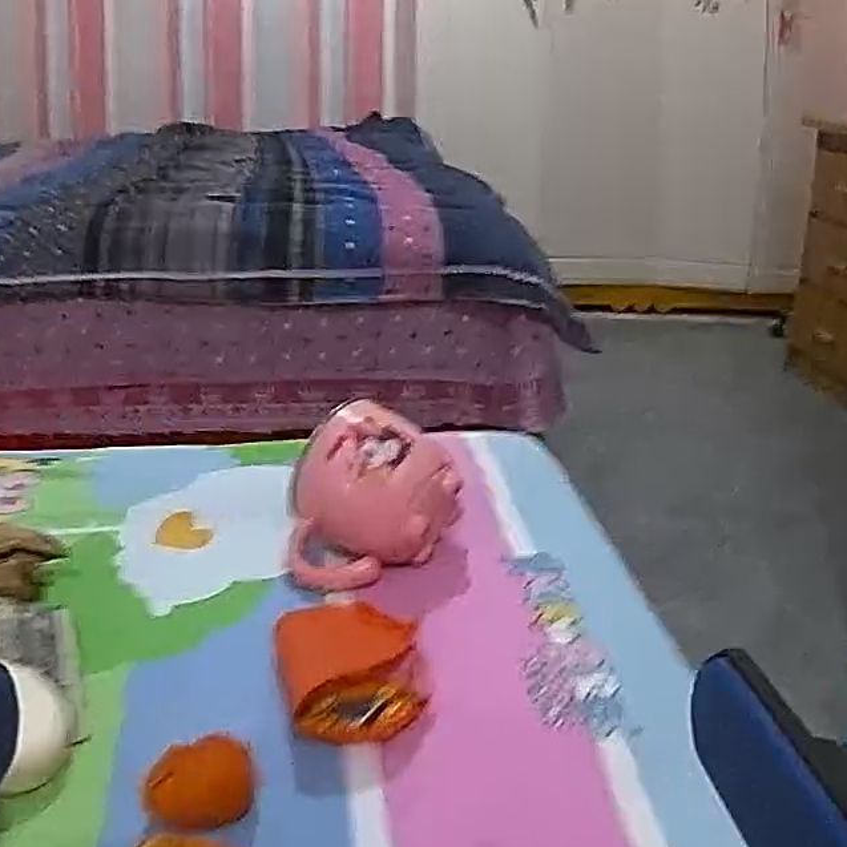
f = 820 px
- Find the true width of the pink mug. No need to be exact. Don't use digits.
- Nine centimetres.
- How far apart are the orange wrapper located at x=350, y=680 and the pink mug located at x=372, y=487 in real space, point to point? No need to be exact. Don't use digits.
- Twelve centimetres.
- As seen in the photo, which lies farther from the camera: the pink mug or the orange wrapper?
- The pink mug.
